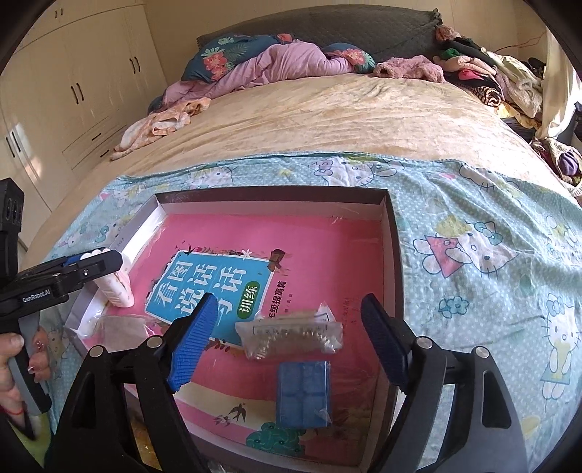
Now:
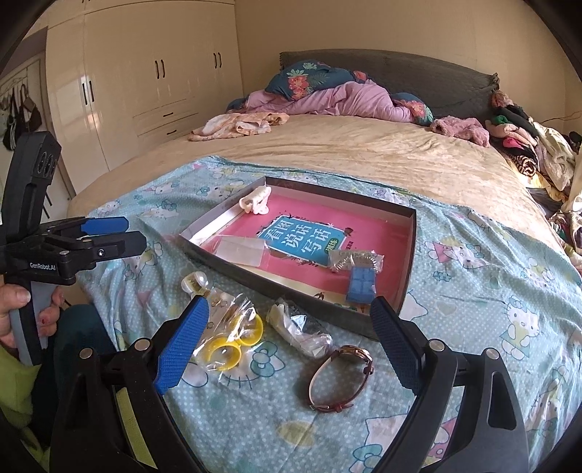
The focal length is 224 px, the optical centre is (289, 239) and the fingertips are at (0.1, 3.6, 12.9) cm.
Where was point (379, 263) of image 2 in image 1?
[336, 336]
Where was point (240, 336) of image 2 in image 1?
out of view
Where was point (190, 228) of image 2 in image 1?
[74, 311]
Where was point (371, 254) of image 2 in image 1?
[315, 324]
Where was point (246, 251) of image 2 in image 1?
[129, 341]
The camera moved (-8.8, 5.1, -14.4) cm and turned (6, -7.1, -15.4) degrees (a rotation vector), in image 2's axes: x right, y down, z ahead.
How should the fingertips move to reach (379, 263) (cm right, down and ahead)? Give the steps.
Same point in image 1: (336, 336)
Lens distortion: small
With the camera's turn undone = (336, 336) rotated by (-6, 7.1, 15.4) degrees = (336, 382)
Parallax in y = 382 − 263 = 119 px
Pixels from centre = 382 − 239 = 143 px
Depth = (focal length × move down − pixels from centre × move ahead) ÷ parallax = (224 × 5.1 − 143 × (-14.4)) ÷ 119 = (1142.4 − (-2059.2)) ÷ 119 = 3201.6 ÷ 119 = 26.9 cm
Right of the camera ≈ 11.6 cm
Down from the camera ≈ 3.1 cm
From the fingertips = (right, down, depth) − fingertips = (11.6, 3.1, 26.9) − (0.1, 3.6, 12.9) = (11.5, -0.5, 14.0) cm
Between the fingers? no
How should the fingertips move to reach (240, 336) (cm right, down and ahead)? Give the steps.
Same point in image 1: out of view, so can't triangulate
Depth by eye ≈ 20.2 cm
Right of the camera ≈ -4.8 cm
Down from the camera ≈ 9.6 cm
From the fingertips = (right, down, depth) − fingertips = (-4.8, 9.6, 20.2) − (0.1, 3.6, 12.9) = (-4.9, 6.0, 7.3) cm
Between the fingers? no
